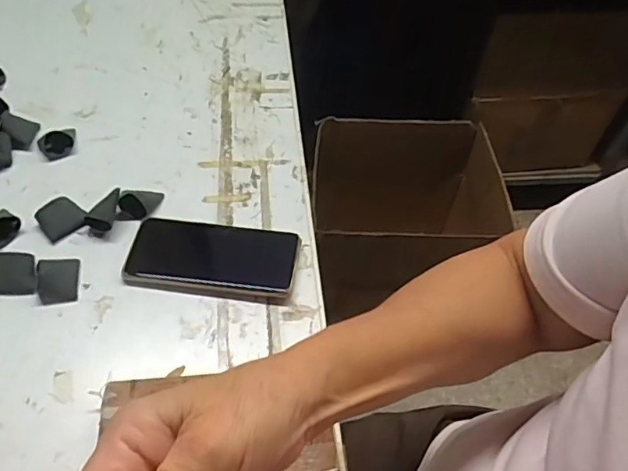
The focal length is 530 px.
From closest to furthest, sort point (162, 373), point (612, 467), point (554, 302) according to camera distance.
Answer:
point (612, 467) → point (554, 302) → point (162, 373)

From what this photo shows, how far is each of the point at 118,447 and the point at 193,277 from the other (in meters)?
0.30

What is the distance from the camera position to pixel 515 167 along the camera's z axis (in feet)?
4.75

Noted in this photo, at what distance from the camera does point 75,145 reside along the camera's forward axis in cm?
61.2

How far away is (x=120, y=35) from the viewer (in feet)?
2.49

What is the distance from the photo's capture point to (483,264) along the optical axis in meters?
0.34

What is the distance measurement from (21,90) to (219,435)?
62.1cm

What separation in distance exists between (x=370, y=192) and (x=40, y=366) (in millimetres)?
875

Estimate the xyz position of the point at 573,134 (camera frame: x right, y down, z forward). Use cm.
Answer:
(67.0, -26.1, 137.2)

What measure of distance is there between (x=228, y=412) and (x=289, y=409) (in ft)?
0.09

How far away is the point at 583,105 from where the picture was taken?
1.29 metres

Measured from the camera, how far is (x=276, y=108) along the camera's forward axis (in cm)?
67.8

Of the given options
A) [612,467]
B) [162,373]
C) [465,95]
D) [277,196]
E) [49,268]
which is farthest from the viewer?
[465,95]

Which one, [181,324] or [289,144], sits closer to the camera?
[181,324]

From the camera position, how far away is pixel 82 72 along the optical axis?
0.71 meters

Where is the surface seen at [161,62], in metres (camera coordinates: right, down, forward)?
(-0.210, -0.237, 0.728)

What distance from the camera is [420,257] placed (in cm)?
100.6

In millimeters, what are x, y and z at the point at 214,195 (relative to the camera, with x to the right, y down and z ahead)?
(-109, -44, 580)

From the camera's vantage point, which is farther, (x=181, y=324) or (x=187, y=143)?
(x=187, y=143)

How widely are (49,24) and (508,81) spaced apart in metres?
0.91

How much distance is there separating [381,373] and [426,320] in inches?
1.76

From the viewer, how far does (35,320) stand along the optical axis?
47.5cm

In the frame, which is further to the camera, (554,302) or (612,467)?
(554,302)
